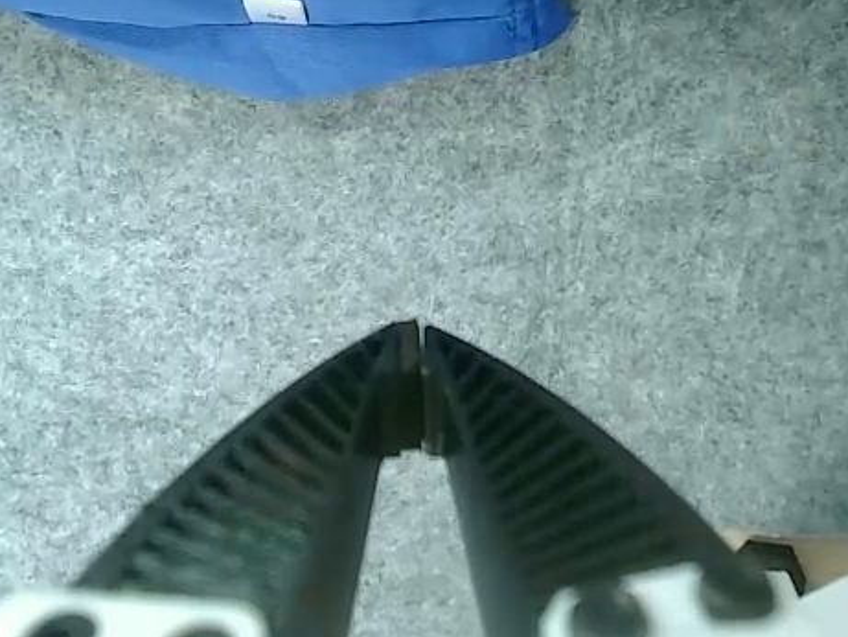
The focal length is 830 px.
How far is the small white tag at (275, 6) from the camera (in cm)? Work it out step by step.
Real size ≈ 1.4 cm
Endpoints: (243, 5), (303, 8)
Apparent size = √((303 − 243)² + (8 − 5)²) = 60 px
Depth = focal length × real size / apparent size = 830 × 1.4 / 60 = 19.4 cm
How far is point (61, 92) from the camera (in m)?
0.241
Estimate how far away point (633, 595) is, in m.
0.077
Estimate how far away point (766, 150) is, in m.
0.221
